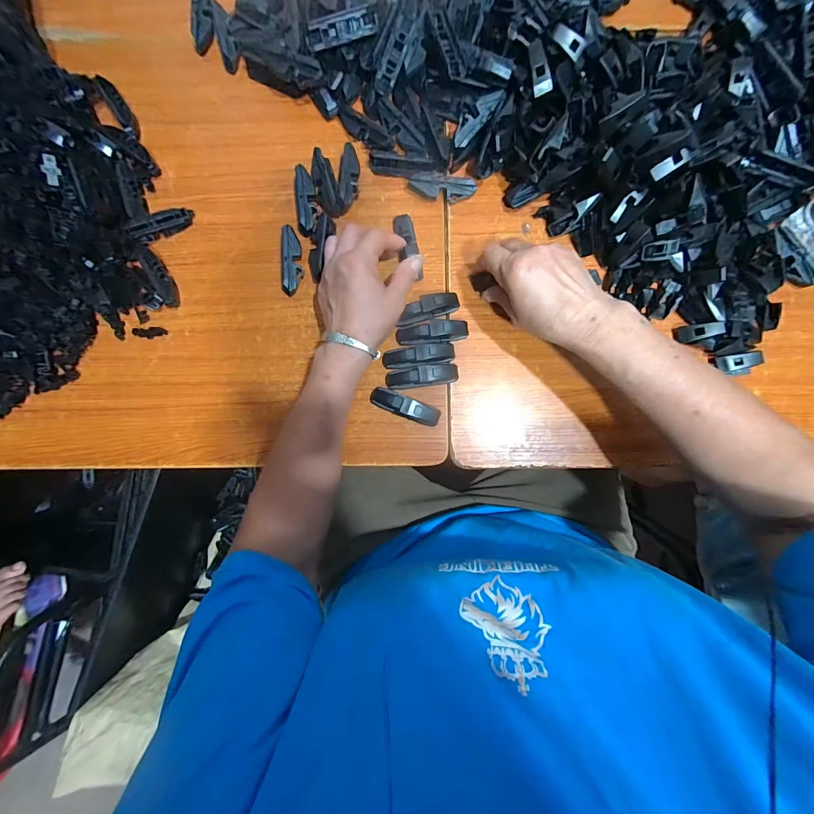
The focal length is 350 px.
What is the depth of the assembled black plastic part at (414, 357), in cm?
37.5
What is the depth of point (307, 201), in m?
0.38
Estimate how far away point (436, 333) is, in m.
0.37
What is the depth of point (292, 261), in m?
0.38
